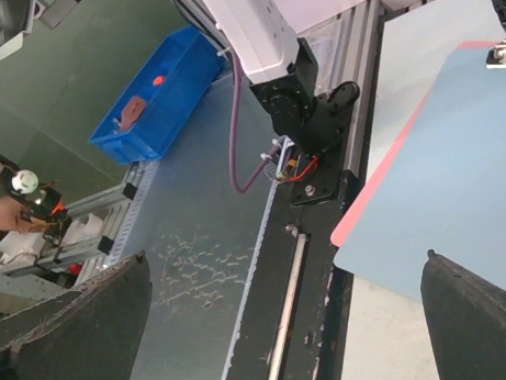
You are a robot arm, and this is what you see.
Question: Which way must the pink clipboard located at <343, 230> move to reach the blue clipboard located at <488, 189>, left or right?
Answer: right

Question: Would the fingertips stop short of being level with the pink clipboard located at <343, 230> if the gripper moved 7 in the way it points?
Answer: yep

